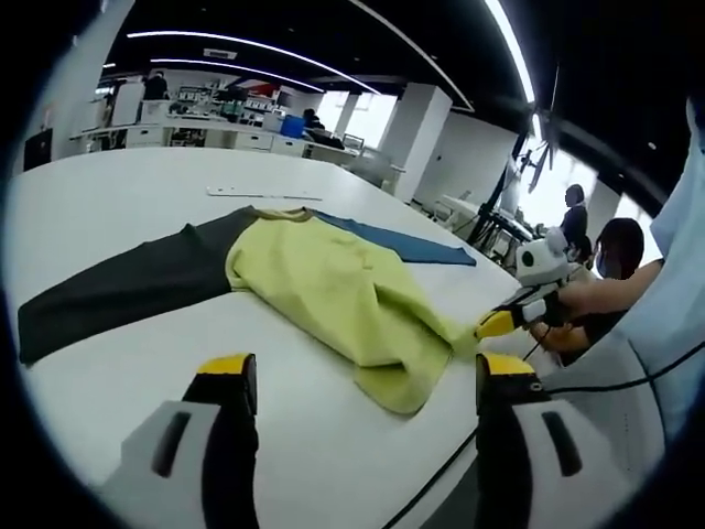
[request] Could you tell me how far apart the point at column 472, row 397 and the point at column 258, row 252 really are?
[reply] about 310 mm
[request] The point at column 381, row 184 and the point at column 449, row 436: which one is nearer to the camera?
[reply] the point at column 449, row 436
[request] Does the point at column 473, row 284 lie beyond 800 mm of the camera?
[reply] no
[request] Checking: how far is the point at column 258, row 252 from my camera right now?
[reply] about 280 mm
[request] Less than 2000 mm from the camera: is that where the point at column 426, row 194 is?
[reply] no
[request] is the point at column 472, row 397 closer than 100 mm to the camera
[reply] no
[request] The point at column 510, row 216 is how far from the camera?
[reply] about 862 mm
